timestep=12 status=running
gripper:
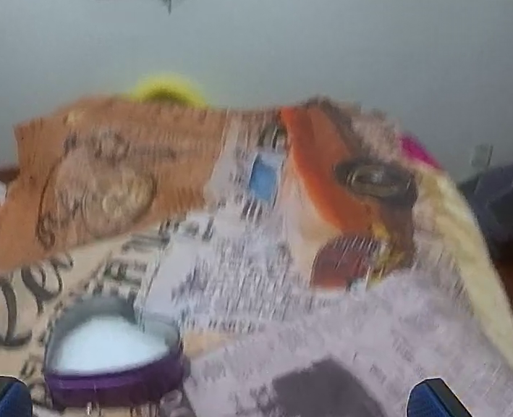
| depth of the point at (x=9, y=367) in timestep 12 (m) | 0.313 |
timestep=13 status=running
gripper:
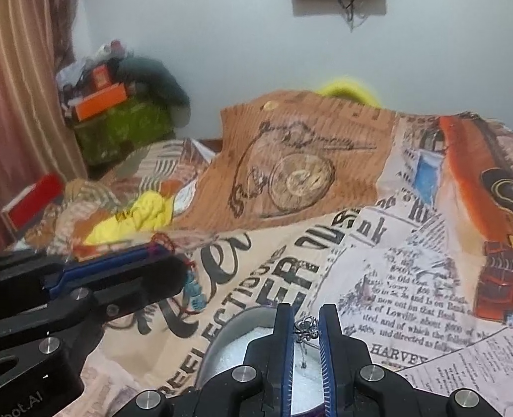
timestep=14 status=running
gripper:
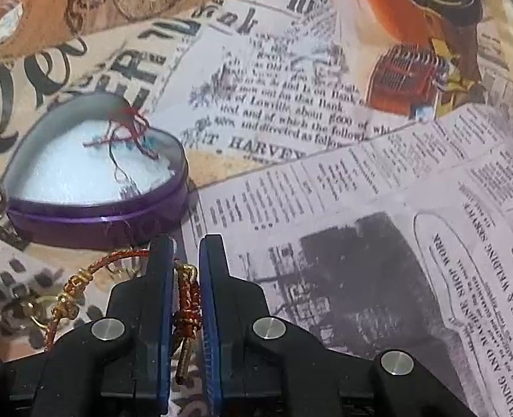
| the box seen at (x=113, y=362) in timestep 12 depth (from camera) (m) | 0.286 |
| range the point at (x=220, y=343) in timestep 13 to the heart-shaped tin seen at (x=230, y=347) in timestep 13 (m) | 0.009 |
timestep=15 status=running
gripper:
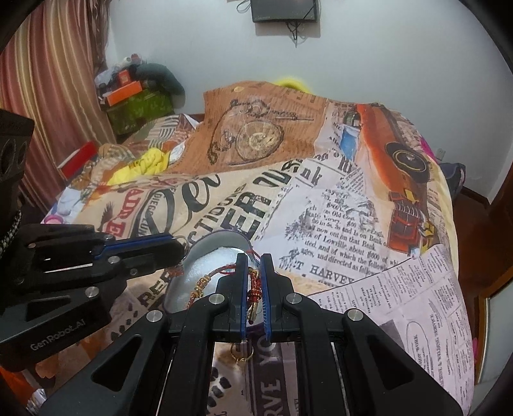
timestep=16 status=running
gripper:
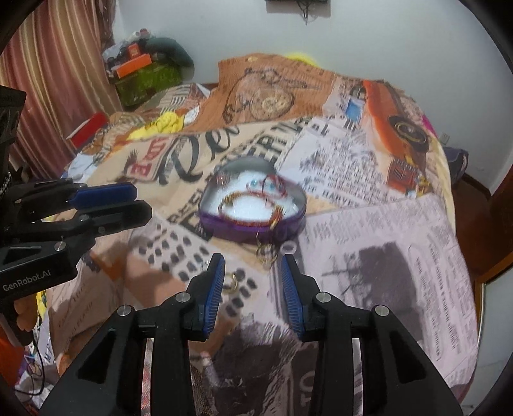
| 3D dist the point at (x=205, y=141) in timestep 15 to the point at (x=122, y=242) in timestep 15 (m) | 0.500 |
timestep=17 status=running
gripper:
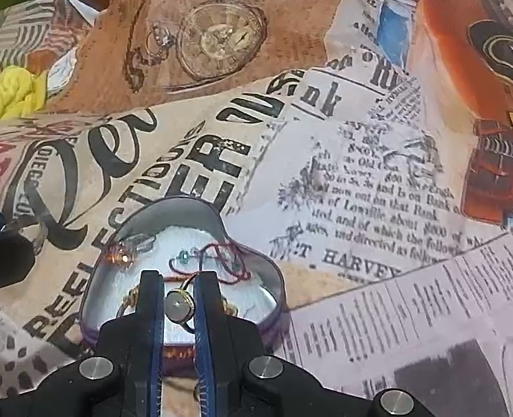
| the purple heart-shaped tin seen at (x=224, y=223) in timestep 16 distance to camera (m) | 0.169 |
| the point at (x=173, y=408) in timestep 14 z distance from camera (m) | 0.143 |
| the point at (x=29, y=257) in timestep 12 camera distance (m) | 0.632 |
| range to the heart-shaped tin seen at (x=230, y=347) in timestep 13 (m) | 0.213 |
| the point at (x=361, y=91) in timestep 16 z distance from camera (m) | 0.519 |
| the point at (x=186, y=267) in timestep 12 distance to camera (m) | 0.426 |
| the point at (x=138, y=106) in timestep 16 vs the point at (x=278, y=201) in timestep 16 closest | point at (x=278, y=201) in timestep 16 |
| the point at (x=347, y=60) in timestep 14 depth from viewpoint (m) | 0.307 |
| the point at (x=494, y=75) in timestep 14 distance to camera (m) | 0.429 |
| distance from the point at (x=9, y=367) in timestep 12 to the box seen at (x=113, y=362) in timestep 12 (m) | 0.112 |
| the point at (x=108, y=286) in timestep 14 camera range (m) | 0.190 |
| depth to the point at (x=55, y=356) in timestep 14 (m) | 0.068 |
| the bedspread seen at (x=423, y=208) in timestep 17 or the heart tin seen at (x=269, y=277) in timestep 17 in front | heart tin |
